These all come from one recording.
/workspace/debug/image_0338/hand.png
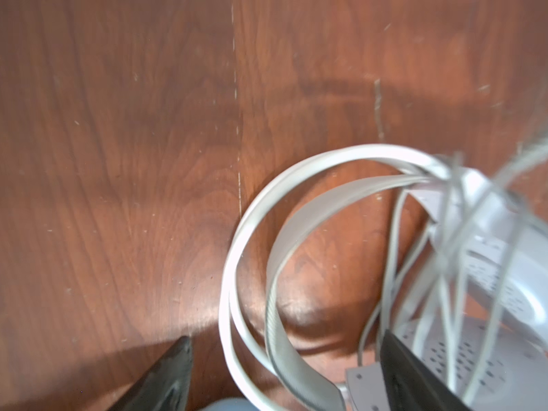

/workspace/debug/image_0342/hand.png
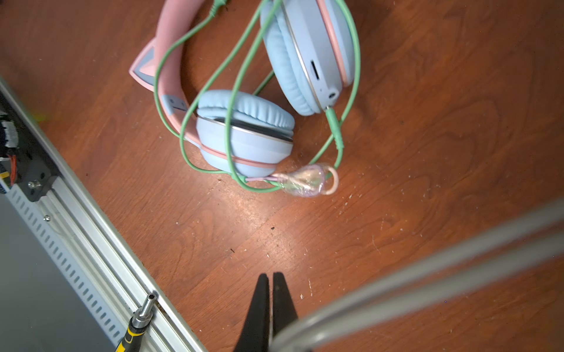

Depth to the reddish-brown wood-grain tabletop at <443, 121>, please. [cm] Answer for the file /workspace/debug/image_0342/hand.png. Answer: The distance between the lens and the reddish-brown wood-grain tabletop at <443, 121> is 18 cm.
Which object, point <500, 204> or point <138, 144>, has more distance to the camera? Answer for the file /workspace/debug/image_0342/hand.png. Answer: Measured from the camera, the farther of point <500, 204> and point <138, 144> is point <138, 144>.
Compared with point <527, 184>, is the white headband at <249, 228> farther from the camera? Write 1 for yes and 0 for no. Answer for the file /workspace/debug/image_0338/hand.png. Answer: 0
